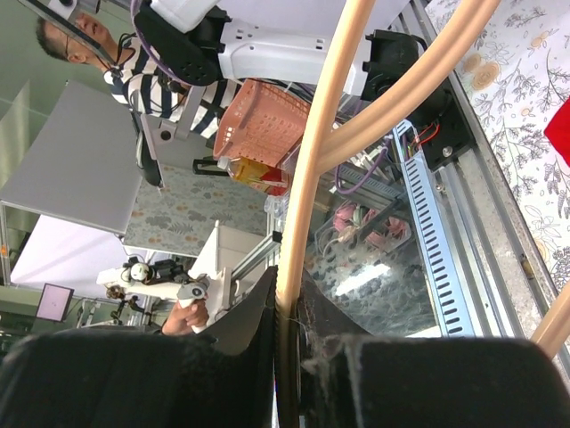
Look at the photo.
farther from camera (the spot at pixel (82, 158) vs the spot at pixel (73, 282)): spot at pixel (73, 282)
farther from camera (the spot at pixel (31, 104) vs the spot at pixel (362, 197)): spot at pixel (31, 104)
farther from camera (the spot at pixel (418, 171) vs the spot at pixel (104, 228)): spot at pixel (104, 228)
viewer distance to the spot at pixel (46, 259) (m): 3.06
spatial distance the spot at pixel (362, 197) to the spot at pixel (104, 228) (m): 1.95
range the spot at pixel (31, 104) to the spot at pixel (46, 259) (m): 1.36
